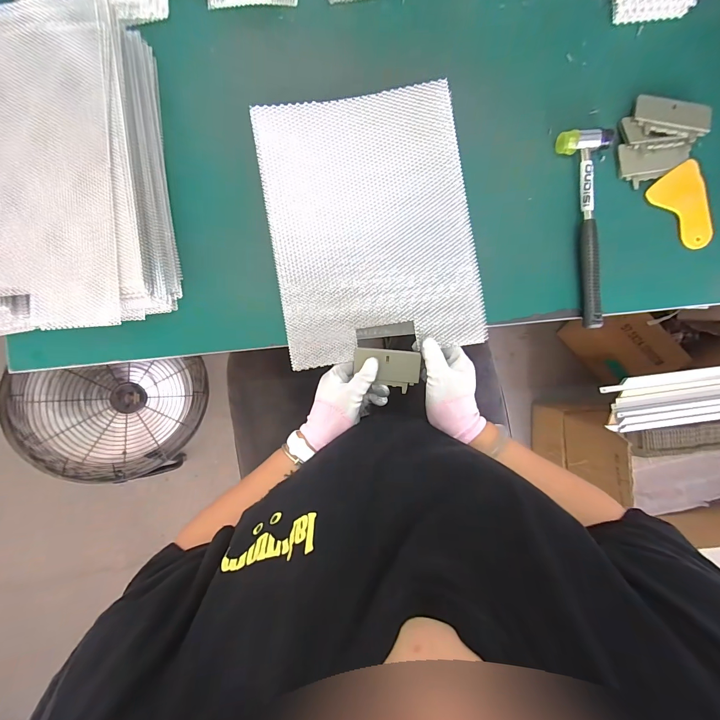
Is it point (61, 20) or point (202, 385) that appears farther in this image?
point (202, 385)

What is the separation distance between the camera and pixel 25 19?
0.382 meters

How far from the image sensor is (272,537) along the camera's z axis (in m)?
0.268

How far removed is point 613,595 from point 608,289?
41.4 cm

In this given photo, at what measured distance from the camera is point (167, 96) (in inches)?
17.66

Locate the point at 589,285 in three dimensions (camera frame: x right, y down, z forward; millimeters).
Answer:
(284, -92, 427)

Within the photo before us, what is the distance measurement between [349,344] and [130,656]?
0.337 m

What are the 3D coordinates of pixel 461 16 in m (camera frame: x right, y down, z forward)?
(0.132, -0.446, 0.448)

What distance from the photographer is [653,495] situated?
85.2 cm

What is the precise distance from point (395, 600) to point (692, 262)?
54.1 cm

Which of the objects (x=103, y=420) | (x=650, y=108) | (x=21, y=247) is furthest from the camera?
(x=103, y=420)

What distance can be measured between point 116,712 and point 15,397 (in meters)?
0.878

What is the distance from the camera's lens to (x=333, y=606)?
0.697ft

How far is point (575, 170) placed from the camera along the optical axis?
1.419 ft

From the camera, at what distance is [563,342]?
3.892 feet

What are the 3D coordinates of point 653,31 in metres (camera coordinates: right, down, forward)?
(0.370, -0.414, 0.434)

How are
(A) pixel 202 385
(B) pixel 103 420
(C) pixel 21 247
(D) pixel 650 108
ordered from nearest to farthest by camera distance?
1. (C) pixel 21 247
2. (D) pixel 650 108
3. (B) pixel 103 420
4. (A) pixel 202 385

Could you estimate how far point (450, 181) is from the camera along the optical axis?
43.4 centimetres

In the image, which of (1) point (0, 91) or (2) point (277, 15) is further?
(2) point (277, 15)

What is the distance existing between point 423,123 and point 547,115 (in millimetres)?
161

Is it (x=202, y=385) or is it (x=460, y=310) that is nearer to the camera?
(x=460, y=310)

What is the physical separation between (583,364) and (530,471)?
956mm

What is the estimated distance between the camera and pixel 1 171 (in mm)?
384
